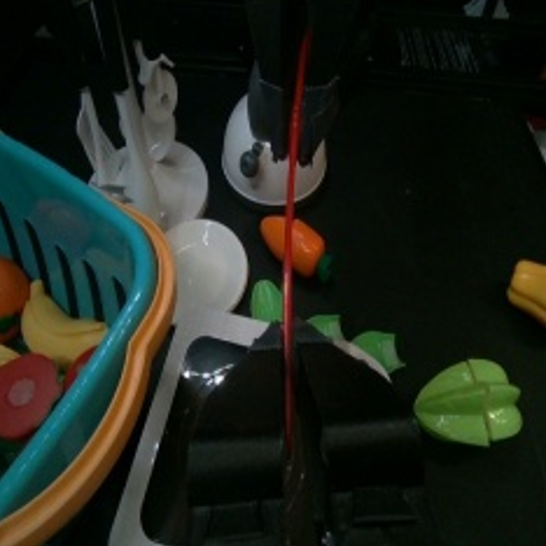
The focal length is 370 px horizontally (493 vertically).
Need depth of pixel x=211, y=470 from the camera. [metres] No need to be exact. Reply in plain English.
The estimated depth of pixel x=211, y=470 from the camera is 0.07 m.
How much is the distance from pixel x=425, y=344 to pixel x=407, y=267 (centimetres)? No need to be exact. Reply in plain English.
The real-world distance between pixel x=425, y=344 and pixel x=407, y=267 is approximately 8 cm.
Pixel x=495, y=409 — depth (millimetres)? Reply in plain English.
The depth of pixel x=495, y=409 is 279 mm.
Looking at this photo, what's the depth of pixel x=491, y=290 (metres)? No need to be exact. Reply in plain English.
Measured from the camera, pixel x=491, y=290 is 0.39 m away.
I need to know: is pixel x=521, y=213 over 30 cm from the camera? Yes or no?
yes
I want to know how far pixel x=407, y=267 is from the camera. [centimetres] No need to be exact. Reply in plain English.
Along the camera's viewing axis, pixel x=407, y=267 is 40 cm out.
